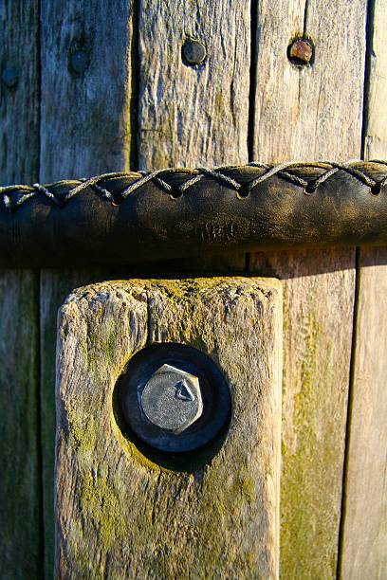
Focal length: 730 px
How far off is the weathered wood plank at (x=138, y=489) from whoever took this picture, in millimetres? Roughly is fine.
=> 313 mm from the camera.
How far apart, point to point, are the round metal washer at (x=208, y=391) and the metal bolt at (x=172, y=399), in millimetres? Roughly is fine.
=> Roughly 16 mm in a straight line.
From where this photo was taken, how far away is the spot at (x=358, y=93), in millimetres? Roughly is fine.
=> The depth is 364 mm.
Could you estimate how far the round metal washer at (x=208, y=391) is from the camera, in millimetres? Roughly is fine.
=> About 320 mm from the camera.
